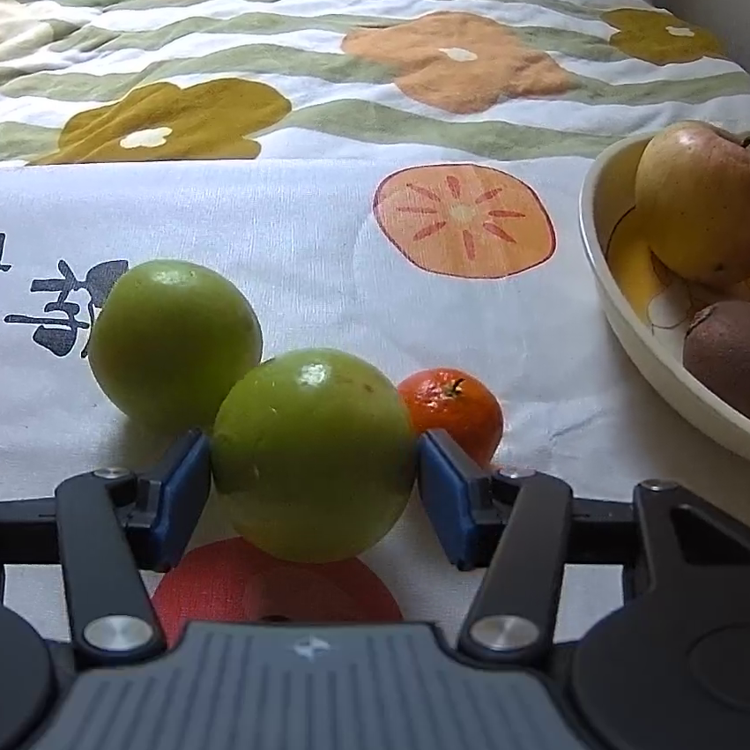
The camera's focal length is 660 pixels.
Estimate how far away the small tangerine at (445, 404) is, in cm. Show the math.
Actual size ≈ 3.5 cm
Edge pixels: (400, 381), (502, 434)
Size in the image = √((502 − 400)² + (434 − 381)²) = 115 px
Depth = focal length × actual size / size in the image = 660 × 3.5 / 115 = 20.1 cm
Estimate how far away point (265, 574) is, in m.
0.18
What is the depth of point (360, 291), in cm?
25.6
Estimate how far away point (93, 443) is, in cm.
20.6
